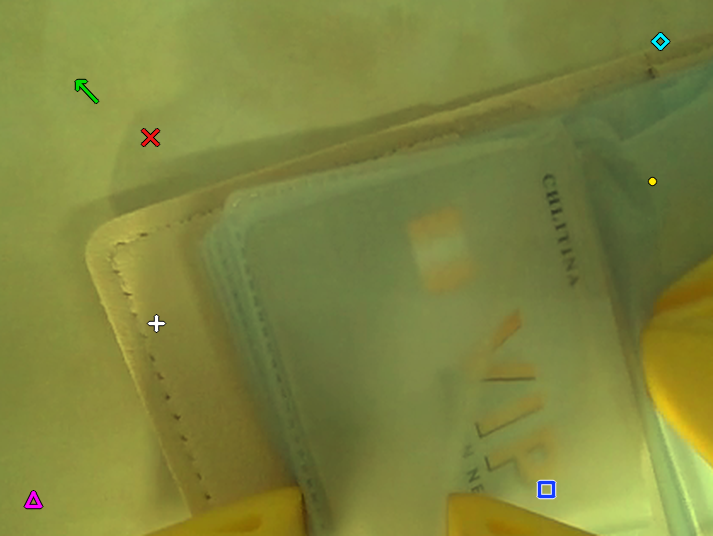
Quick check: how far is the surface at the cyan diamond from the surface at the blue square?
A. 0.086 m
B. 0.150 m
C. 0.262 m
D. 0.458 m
A.
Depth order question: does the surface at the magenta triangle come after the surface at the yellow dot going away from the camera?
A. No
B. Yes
A.
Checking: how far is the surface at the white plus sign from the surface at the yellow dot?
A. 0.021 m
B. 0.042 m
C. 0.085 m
C.
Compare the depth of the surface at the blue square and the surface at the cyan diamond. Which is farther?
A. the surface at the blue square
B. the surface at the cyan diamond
B.
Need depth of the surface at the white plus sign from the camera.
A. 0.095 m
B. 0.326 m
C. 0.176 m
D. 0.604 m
A.
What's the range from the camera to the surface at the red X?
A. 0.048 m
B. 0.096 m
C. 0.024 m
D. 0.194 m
B.
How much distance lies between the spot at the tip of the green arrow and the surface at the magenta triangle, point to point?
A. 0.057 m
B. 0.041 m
A.
